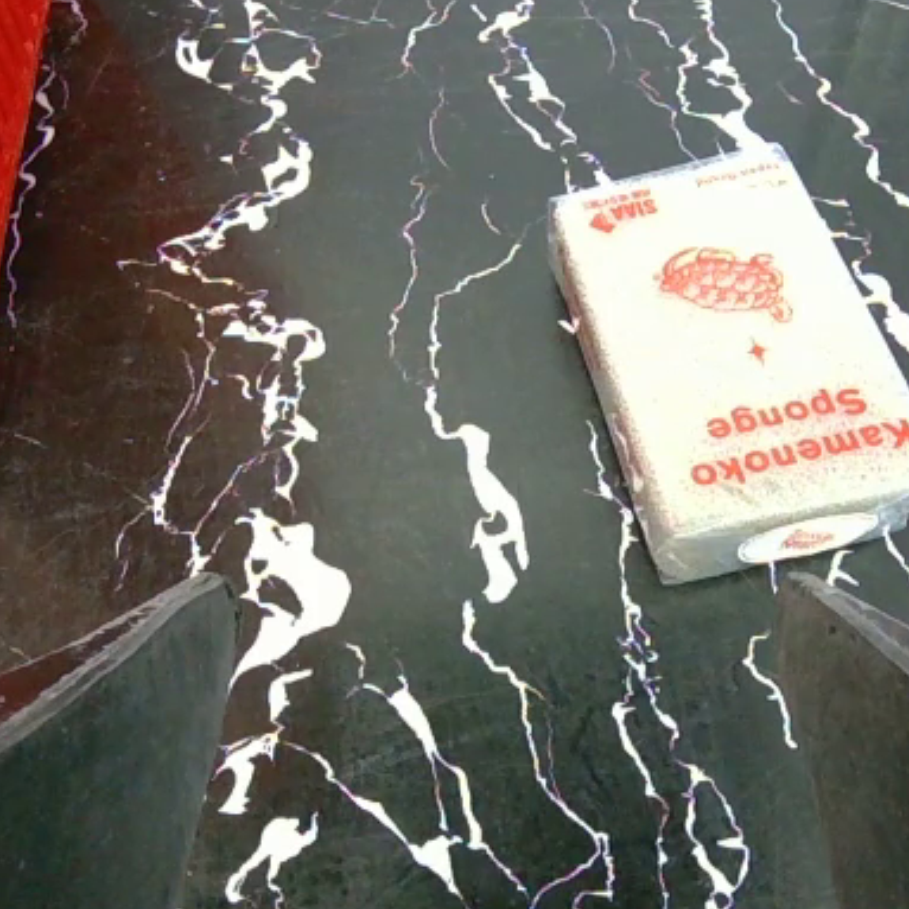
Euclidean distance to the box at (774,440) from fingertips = 9.7cm
